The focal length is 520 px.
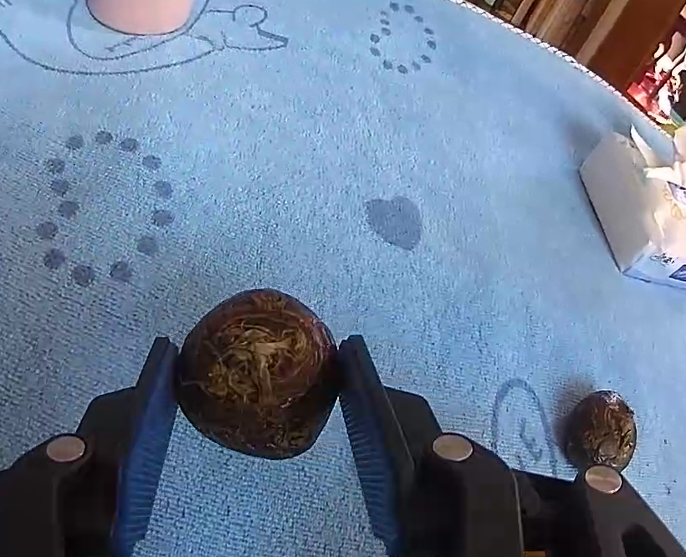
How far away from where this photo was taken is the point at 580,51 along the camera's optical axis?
1.008 meters

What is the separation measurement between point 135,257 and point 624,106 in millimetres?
447

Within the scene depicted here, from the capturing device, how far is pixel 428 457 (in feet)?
0.260

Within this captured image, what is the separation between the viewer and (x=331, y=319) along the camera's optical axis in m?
0.191

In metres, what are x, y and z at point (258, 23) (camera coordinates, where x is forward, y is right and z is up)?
(0.288, -0.049, 0.157)

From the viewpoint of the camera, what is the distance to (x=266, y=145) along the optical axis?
0.223m

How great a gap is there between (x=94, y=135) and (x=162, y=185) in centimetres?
3.6

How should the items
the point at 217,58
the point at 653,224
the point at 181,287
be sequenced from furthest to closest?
the point at 653,224 > the point at 217,58 > the point at 181,287

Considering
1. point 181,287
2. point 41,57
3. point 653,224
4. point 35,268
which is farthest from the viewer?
point 653,224

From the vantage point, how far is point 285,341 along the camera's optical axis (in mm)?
120

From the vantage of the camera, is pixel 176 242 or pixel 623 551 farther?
pixel 176 242

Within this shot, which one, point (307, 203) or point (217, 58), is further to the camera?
point (217, 58)

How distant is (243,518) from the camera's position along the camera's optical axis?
0.458ft

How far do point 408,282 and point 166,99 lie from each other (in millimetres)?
133

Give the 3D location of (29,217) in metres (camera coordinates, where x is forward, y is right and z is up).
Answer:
(0.146, -0.102, 0.018)

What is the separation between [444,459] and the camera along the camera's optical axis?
0.077m

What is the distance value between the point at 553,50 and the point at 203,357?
412 millimetres

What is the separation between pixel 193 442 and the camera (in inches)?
5.66

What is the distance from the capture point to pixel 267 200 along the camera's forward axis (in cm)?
20.4

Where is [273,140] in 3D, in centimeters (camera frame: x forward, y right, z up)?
(22.9, -3.1, 6.3)

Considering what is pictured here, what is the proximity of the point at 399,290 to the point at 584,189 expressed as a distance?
8.28 inches

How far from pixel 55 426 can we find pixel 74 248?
0.059 m

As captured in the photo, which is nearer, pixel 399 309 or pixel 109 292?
pixel 109 292
